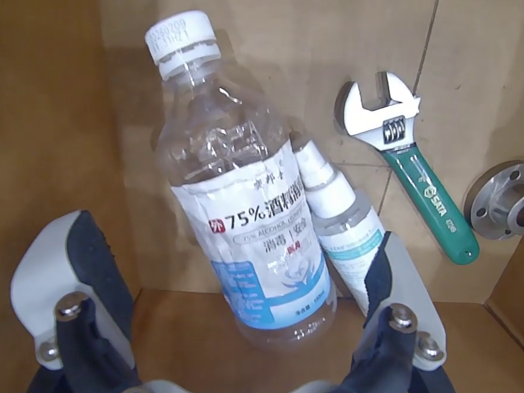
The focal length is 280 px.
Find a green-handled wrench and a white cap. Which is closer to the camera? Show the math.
Green-handled wrench: at (385, 127), depth ≈ 16.4 cm
White cap: at (185, 29), depth ≈ 12.0 cm
Depths: 12.0 < 16.4
Answer: white cap
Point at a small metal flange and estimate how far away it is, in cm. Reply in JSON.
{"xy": [508, 201], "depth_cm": 16.7}
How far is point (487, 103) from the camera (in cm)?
16.1
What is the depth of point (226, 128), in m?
0.125
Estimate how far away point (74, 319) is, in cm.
7.5
